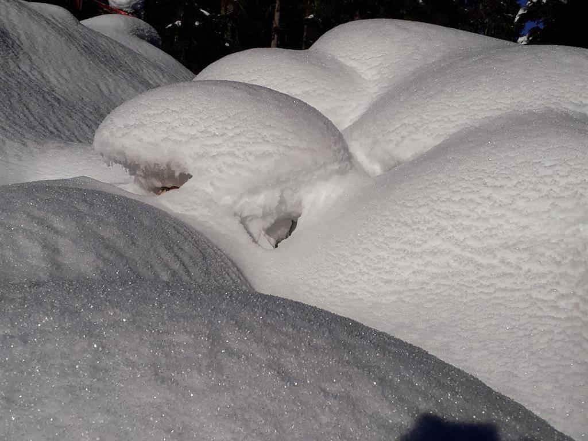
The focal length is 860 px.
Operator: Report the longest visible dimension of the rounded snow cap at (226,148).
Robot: My estimate is 0.96 metres.
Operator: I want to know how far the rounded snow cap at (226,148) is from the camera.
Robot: 3.19 metres.
